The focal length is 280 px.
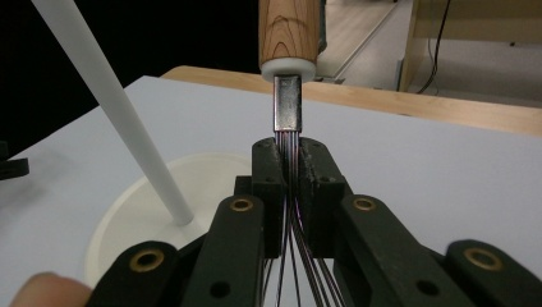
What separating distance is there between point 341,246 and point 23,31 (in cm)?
132.3

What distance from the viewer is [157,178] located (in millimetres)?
246

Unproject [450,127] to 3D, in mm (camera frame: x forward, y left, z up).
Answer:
(341, -223, 32)

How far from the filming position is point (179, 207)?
0.276 m

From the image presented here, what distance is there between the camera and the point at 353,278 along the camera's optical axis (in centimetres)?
6.9

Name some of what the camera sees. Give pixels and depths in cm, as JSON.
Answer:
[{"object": "whisk", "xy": [288, 39], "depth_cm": 9.6}]

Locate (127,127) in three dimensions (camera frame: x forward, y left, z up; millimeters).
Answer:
(209, 108, 19)

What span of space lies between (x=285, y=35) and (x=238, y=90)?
0.434 meters

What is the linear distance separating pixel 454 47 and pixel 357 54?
2.118 ft

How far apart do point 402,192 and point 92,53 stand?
0.288 metres

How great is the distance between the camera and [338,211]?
0.245ft

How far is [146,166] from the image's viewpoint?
0.774 feet

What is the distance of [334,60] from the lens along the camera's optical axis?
2109mm

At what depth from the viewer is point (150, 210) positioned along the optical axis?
12.39 inches

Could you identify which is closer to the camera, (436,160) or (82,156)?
(436,160)

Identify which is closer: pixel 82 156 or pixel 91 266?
pixel 91 266

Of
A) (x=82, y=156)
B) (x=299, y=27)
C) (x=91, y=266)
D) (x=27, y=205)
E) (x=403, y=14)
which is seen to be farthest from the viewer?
(x=403, y=14)

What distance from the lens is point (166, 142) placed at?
0.431m
